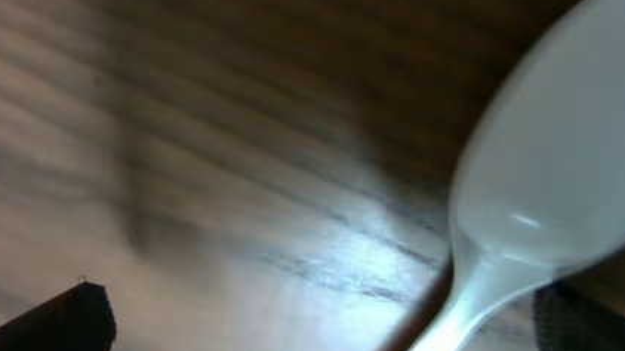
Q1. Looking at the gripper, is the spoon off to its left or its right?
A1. Right

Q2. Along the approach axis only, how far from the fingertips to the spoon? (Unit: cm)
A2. 0.5cm

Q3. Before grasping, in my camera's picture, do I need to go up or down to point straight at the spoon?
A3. Up

